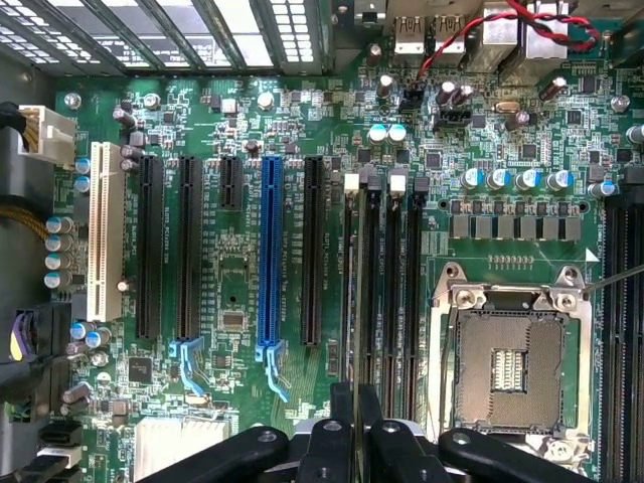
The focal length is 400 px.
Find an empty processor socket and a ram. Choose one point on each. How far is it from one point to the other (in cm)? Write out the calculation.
Empty processor socket: at (513, 362), depth ≈ 19.0 cm
Ram: at (354, 302), depth ≈ 19.4 cm
Difference across the image ≈ 8.2 cm
Depth difference = 19.4 - 19.0 = 0.4 cm
Distance = sqrt(difference across the image^2 + depth difference^2) = sqrt(8.2^2 + 0.4^2) = 8.2 cm
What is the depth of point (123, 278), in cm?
19.8
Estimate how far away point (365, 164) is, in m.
0.196
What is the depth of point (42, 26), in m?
0.159
